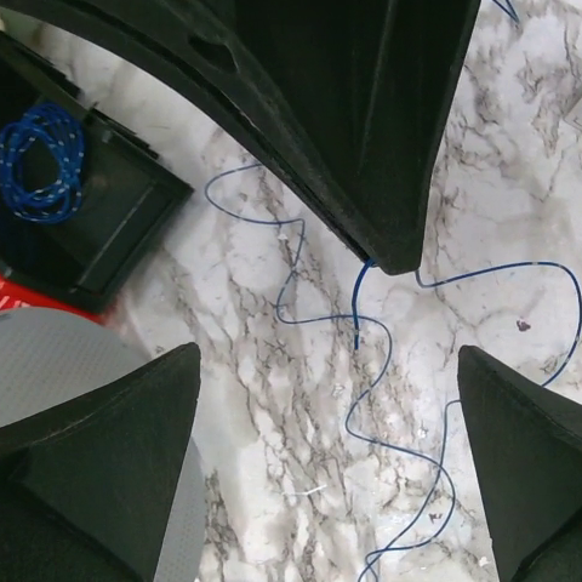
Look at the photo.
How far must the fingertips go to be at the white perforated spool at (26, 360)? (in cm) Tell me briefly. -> 20.5cm away.
